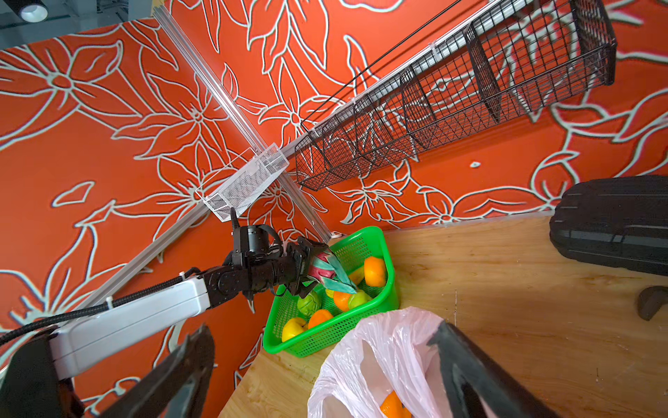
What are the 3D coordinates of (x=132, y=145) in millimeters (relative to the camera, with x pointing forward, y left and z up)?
(642, 532, 146)

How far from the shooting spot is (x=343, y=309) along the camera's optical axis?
57.3cm

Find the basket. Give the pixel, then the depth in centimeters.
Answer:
(325, 341), 55.2 centimeters

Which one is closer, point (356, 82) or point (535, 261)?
point (535, 261)

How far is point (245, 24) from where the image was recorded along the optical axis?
62.0 cm

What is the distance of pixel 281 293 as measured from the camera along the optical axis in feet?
2.333

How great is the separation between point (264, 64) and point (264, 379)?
81.2 centimetres

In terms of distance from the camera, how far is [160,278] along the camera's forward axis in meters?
0.633

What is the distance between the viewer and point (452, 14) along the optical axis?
1.320ft

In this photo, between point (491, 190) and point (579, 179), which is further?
point (491, 190)

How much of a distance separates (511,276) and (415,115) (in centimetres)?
36.2

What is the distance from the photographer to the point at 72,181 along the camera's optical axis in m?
0.553

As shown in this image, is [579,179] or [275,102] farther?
[275,102]

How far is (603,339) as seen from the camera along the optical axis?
31.3 cm

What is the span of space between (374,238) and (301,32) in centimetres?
52.6

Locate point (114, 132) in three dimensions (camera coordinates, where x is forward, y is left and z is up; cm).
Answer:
(62.0, 56.3, 17.4)

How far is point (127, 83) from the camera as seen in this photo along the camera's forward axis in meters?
0.658

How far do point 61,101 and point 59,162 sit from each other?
0.466 feet
